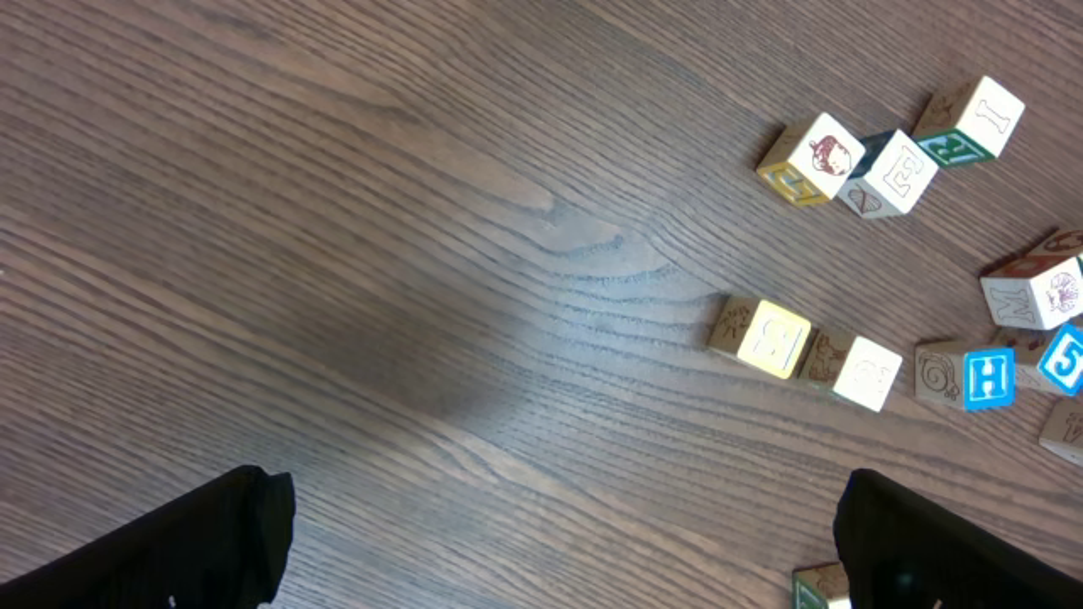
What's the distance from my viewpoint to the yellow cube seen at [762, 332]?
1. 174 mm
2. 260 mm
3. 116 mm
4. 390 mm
2.

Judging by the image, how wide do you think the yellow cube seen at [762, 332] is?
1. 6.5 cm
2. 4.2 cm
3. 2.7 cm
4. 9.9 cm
2.

